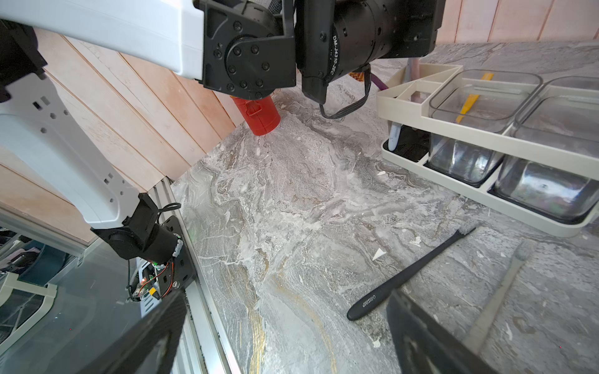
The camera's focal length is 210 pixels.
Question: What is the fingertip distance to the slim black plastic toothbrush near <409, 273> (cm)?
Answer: about 21.7cm

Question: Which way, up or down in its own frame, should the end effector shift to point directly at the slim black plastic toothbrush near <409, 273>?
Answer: down

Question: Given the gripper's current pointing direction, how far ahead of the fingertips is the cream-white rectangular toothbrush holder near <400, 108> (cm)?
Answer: about 22.8cm

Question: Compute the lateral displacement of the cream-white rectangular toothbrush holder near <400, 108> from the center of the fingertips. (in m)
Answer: right 0.147m

